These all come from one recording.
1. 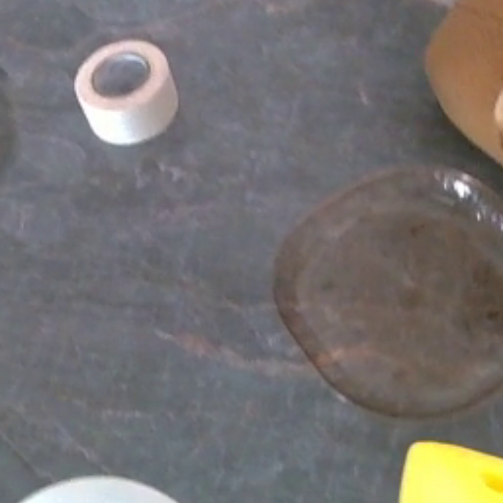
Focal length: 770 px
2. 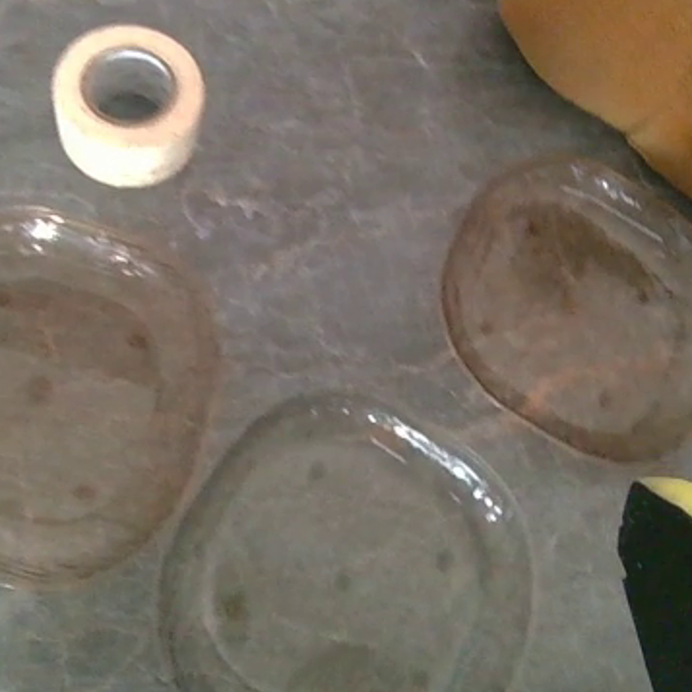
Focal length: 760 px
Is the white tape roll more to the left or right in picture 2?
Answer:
Left.
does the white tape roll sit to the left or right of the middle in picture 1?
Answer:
Left.
